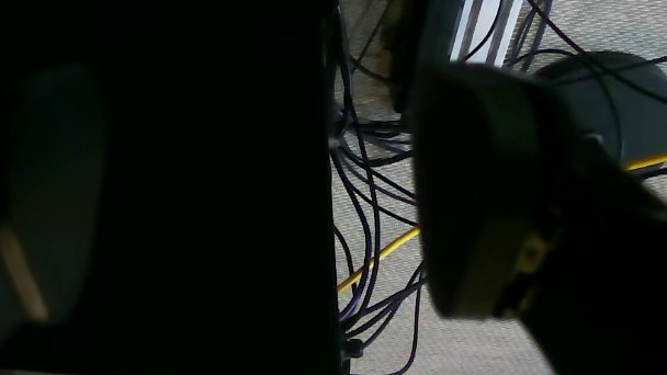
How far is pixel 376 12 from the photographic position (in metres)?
0.61

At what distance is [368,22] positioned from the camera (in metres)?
0.61

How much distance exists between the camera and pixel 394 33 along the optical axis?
0.62 metres

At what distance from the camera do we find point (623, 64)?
70.1 cm

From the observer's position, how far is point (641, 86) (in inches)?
28.19

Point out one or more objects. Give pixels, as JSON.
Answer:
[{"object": "black box", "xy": [176, 177]}]
